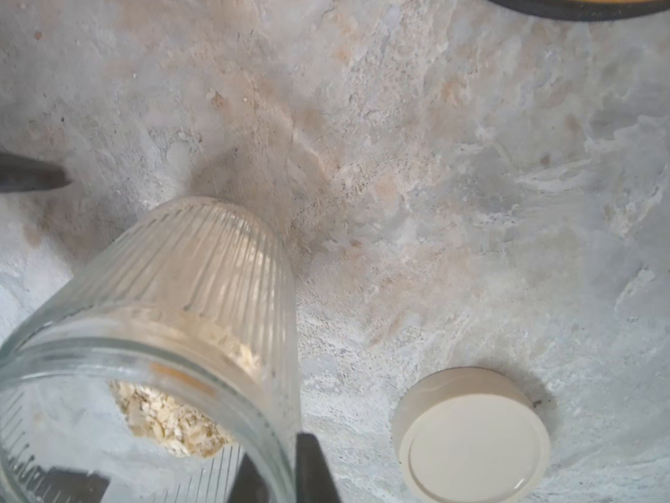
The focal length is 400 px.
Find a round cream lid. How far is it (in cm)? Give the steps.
Location: (470, 433)
Edges: (398, 458), (541, 422)
Span in pixels = √((541 - 398)² + (458 - 422)²) = 147 px
Physical span ≈ 7.8 cm
Depth = focal length · physical span / span in pixels = 400 · 7.8 / 147 = 21.2 cm
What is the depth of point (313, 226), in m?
0.208
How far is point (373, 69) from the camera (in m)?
0.185
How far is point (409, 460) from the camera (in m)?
0.226
